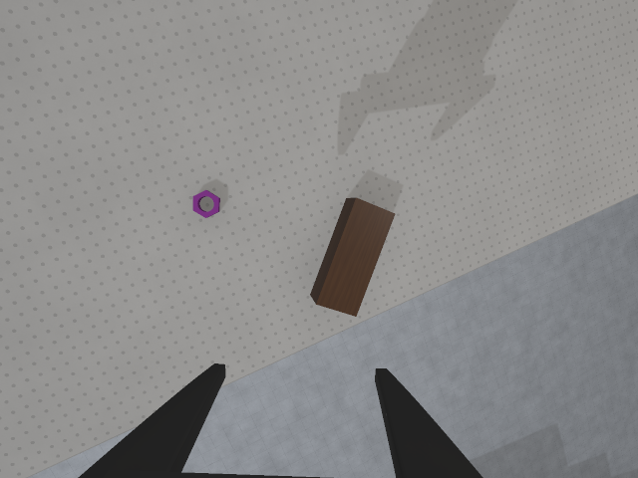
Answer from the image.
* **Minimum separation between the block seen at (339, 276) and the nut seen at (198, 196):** 9.8 cm
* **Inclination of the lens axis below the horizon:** 76 degrees
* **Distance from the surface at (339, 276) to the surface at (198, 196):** 12.9 cm
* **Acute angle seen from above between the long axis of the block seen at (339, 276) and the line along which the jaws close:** 70 degrees
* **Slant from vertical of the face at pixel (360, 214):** 90 degrees
